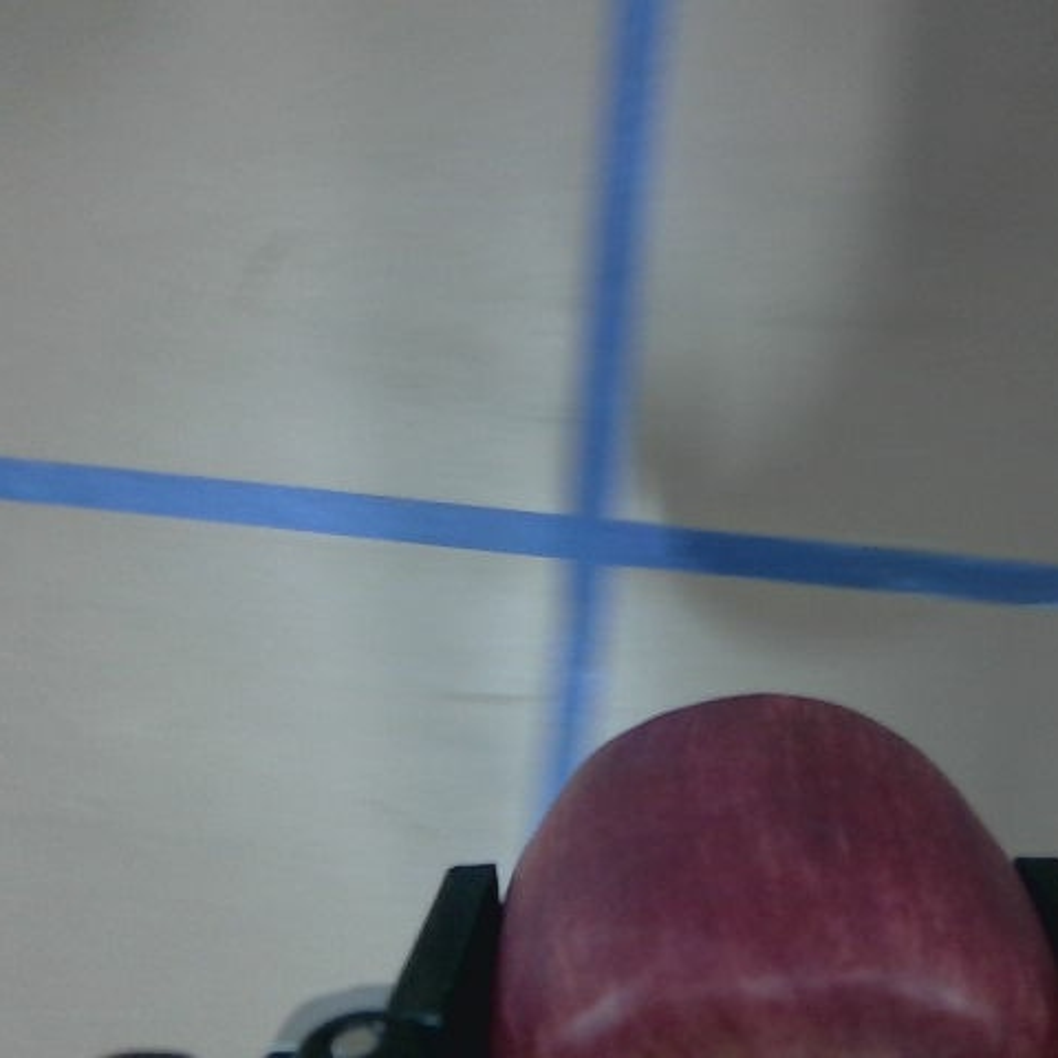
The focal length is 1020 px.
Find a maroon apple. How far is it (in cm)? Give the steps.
Location: (757, 880)
Opposite edges: (514, 876), (1015, 876)
Apparent size = 1015 − 514 = 501 px
Physical size ≈ 7.0 cm
Distance = focal length × physical size ÷ apparent size = 1020 × 7.0 ÷ 501 = 14.3 cm
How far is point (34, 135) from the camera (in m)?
0.20
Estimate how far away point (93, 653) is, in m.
0.24
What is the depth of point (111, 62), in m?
0.20
